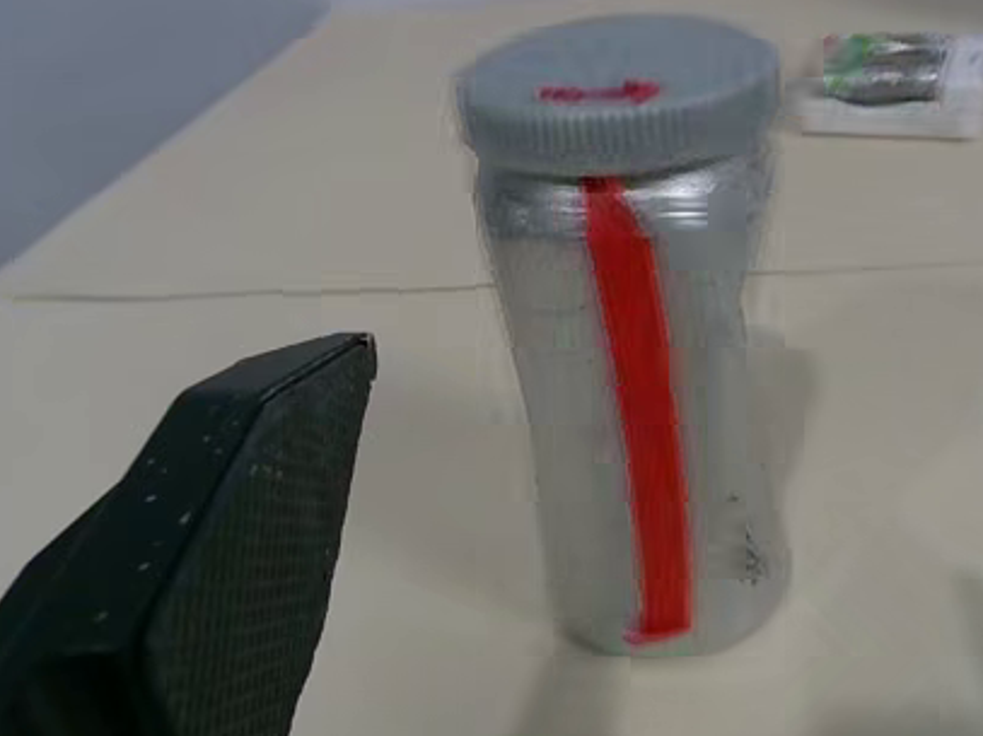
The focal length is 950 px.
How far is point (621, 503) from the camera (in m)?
0.167
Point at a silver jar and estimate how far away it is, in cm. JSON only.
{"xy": [617, 129], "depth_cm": 13.7}
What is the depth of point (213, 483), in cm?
6.6
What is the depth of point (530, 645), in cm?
19.3
